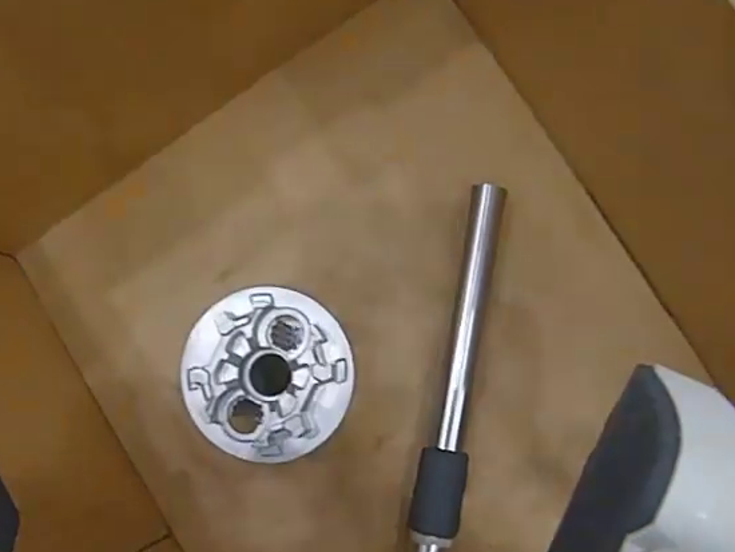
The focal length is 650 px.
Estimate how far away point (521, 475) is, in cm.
26.6
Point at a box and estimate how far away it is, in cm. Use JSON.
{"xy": [241, 46], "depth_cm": 26.3}
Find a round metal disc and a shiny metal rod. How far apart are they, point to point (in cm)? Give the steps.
Round metal disc: pixel (265, 369), depth ≈ 27.5 cm
Shiny metal rod: pixel (484, 198), depth ≈ 26.2 cm
Gap in the image plane ≈ 11.4 cm
Depth gap = 27.5 - 26.2 = 1.3 cm
Total distance = √(gap in the image plane² + depth gap²) = √(11.4² + 1.3²) = 11.5 cm
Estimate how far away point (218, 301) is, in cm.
28.8
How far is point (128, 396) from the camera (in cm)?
29.0
